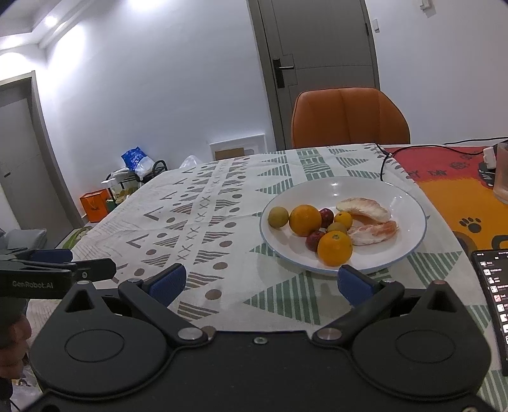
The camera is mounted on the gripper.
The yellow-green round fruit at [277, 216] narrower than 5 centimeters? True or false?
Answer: True
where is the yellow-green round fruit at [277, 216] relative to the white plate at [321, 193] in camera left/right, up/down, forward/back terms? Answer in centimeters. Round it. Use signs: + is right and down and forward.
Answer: (-7, 3, -6)
